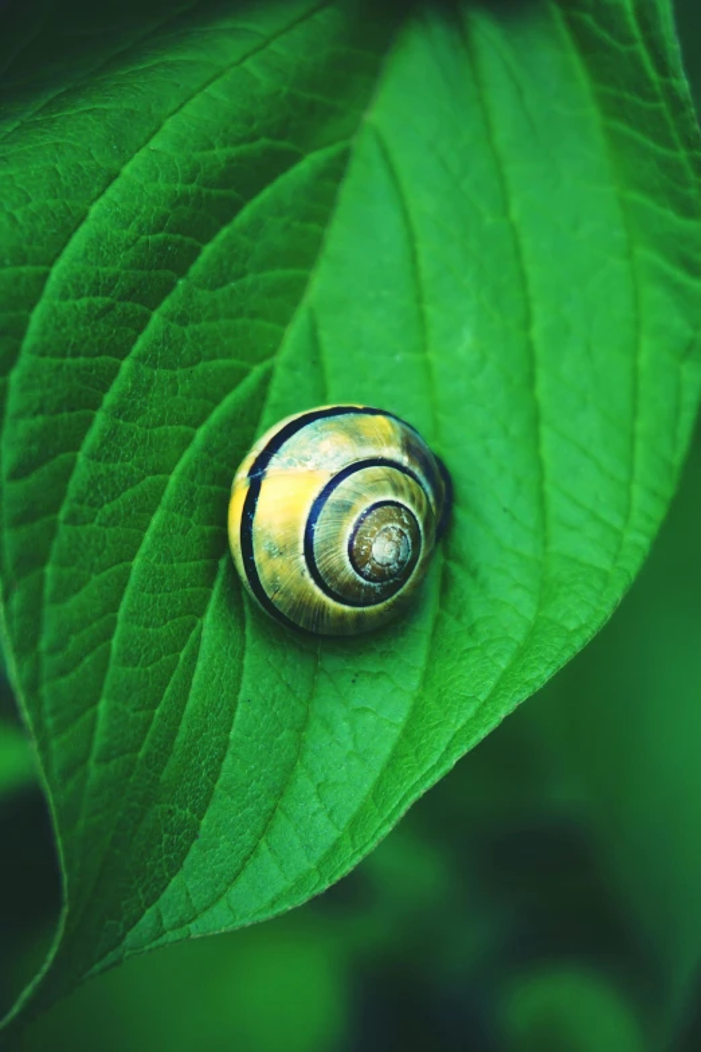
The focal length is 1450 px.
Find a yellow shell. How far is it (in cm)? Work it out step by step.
Position in the image: (336, 519)
Endpoints: (285, 624), (387, 414)
Apparent span = √((387 − 285)² + (624 − 414)²) = 233 px
Physical span ≈ 2.1 cm
Distance from the camera = focal length × physical span ÷ apparent span = 1450 × 2.1 ÷ 233 = 13.1 cm
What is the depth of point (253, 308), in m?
0.130
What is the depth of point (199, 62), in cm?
12.9
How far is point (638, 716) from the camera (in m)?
0.173
